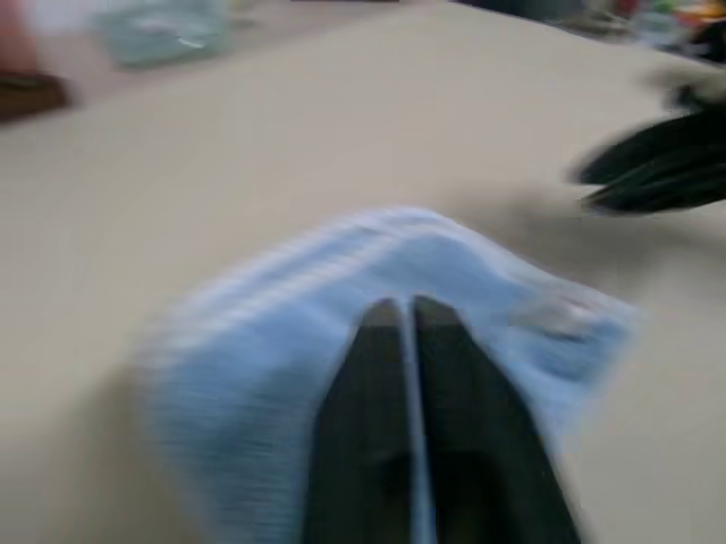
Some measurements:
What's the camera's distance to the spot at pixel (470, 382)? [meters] around 0.067 m
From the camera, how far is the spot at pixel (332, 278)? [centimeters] around 18.0 cm
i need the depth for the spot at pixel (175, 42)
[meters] around 0.457 m
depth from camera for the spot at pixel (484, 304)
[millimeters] around 177 mm
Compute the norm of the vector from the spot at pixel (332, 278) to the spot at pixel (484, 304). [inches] around 2.4 in
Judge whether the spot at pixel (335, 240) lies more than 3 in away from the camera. yes
